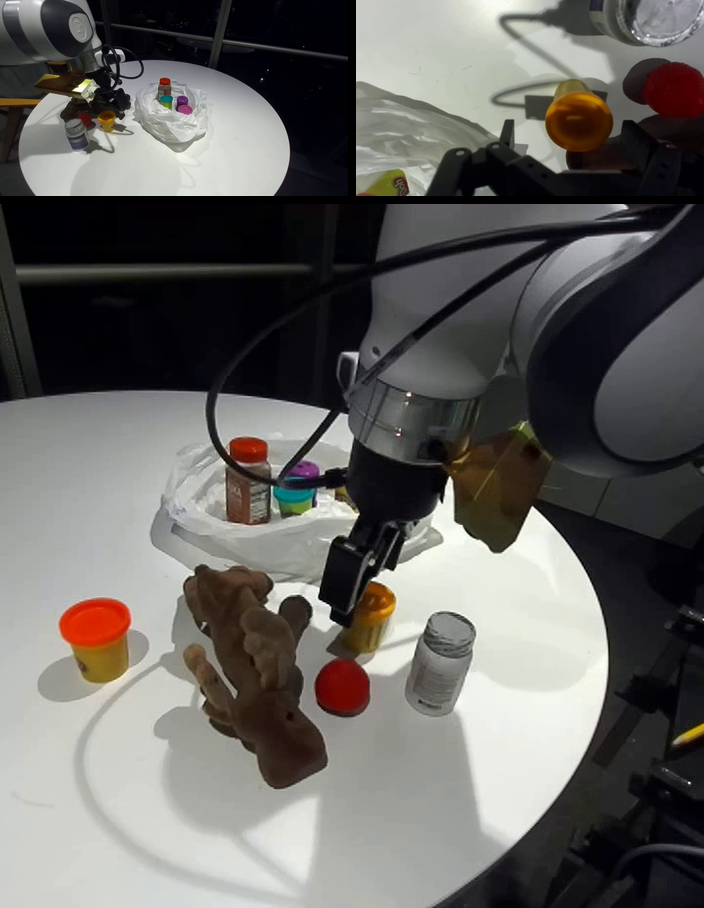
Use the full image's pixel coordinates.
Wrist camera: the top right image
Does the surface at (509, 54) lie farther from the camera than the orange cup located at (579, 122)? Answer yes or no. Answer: Yes
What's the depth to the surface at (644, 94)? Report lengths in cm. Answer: Depth: 17.4 cm.
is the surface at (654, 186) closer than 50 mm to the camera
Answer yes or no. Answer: No
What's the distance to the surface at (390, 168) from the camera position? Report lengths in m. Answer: Roughly 0.156 m.
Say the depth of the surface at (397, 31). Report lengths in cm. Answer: The camera is 19.5 cm from the surface at (397, 31).
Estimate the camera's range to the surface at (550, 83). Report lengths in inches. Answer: That's 7.9 in.
